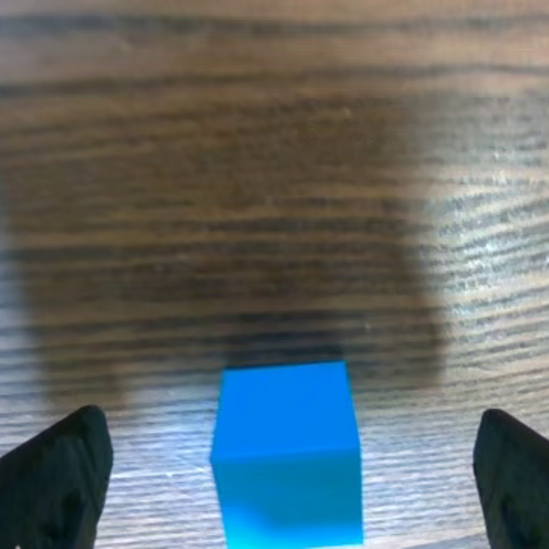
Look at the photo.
What's the distance between the gripper's fingertips and the blue cube at column 285, row 449? Give it in millimetres. No need to be exact. 15 millimeters
